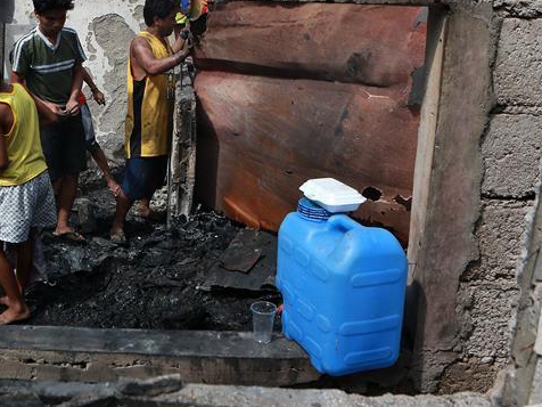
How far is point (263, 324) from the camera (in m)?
3.740
